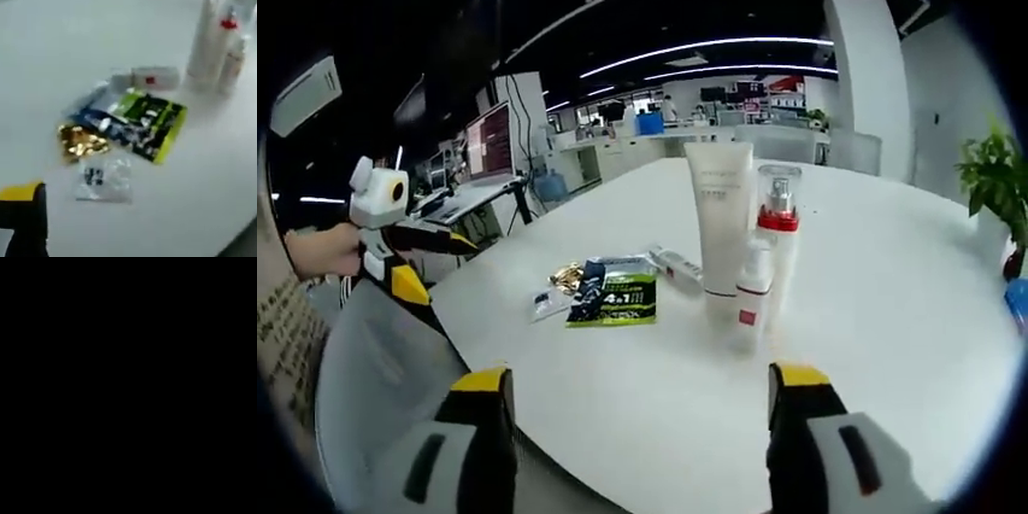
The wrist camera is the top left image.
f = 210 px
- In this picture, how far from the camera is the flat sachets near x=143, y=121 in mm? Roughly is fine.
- Somewhere near 311 millimeters.
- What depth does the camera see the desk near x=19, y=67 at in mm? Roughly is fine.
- The depth is 393 millimeters.
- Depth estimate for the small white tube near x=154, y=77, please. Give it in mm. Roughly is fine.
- 358 millimeters.
